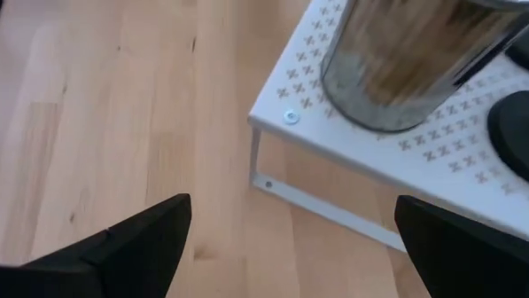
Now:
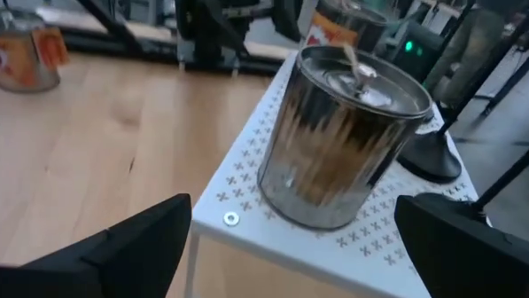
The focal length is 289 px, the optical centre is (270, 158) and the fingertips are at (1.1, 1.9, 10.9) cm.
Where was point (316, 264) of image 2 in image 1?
[373, 166]
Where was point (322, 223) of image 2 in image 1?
[386, 124]
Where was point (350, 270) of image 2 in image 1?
[406, 175]
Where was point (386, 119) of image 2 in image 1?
[496, 10]
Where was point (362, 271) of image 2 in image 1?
[420, 176]
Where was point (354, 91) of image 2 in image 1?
out of view
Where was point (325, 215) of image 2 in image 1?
[391, 117]
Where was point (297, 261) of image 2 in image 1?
[354, 161]
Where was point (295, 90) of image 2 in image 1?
out of view
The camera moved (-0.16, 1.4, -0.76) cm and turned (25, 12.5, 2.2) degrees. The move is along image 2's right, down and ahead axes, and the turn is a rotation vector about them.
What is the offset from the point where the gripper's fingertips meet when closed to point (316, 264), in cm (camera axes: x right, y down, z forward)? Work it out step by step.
In image 1: (373, 166)
Lens distortion: small
Without the rotation = (373, 166) rotated by (-25, -12.5, -2.2) degrees = (315, 296)
Parallax in y = 296 − 264 = 32 px
Pixels from centre = 296 − 158 = 138 px
Depth = (focal length × move down − pixels from centre × move ahead) / parallax = (289 × 1.4 − 138 × (-0.76)) / 32 = (404.6 − (-104.88)) / 32 = 509.48 / 32 = 15.9 cm
Right of the camera = (x − centre x) × depth / focal length = (316 − 270) × 15.9 / 289 = 2.5 cm
Down from the camera = (y − centre y) × depth / focal length = (264 − 158) × 15.9 / 289 = 5.8 cm
Offset = (right, down, depth) − fingertips = (2.5, 5.8, 15.9) − (1.1, 1.9, 10.9) = (1.4, 3.9, 5.0) cm
Is that point where the fingertips would close? no
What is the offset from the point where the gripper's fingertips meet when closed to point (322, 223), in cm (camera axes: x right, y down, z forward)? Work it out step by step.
In image 1: (386, 124)
Lens distortion: small
Without the rotation = (386, 124) rotated by (-25, -12.5, -2.2) degrees = (321, 249)
Parallax in y = 249 − 223 = 26 px
Pixels from centre = 249 − 158 = 91 px
Depth = (focal length × move down − pixels from centre × move ahead) / parallax = (289 × 1.4 − 91 × (-0.76)) / 26 = (404.6 − (-69.16)) / 26 = 473.76 / 26 = 18.2 cm
Right of the camera = (x − centre x) × depth / focal length = (322 − 270) × 18.2 / 289 = 3.3 cm
Down from the camera = (y − centre y) × depth / focal length = (223 − 158) × 18.2 / 289 = 4.1 cm
Offset = (right, down, depth) − fingertips = (3.3, 4.1, 18.2) − (1.1, 1.9, 10.9) = (2.2, 2.2, 7.3) cm
Is that point where the fingertips would close? no
